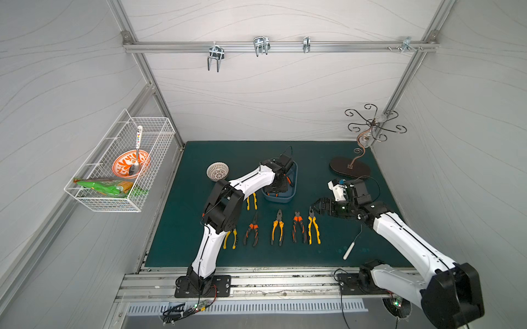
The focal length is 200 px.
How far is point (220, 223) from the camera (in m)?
0.554
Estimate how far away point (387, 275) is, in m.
0.590
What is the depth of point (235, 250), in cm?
83.6
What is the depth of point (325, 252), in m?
0.834
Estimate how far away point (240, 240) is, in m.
0.854
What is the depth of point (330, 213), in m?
0.726
